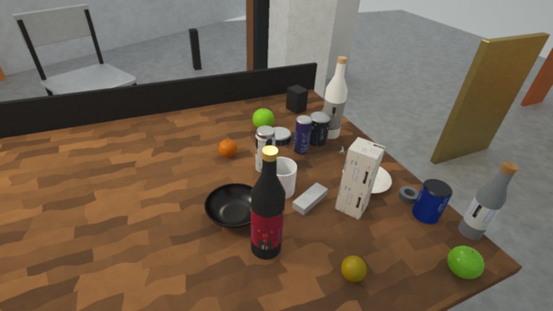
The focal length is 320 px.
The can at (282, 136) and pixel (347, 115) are 1756 mm apart.
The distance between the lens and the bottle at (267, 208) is 661 mm.
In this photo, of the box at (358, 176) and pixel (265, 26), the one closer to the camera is the box at (358, 176).
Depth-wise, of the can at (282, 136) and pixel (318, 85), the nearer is the can at (282, 136).
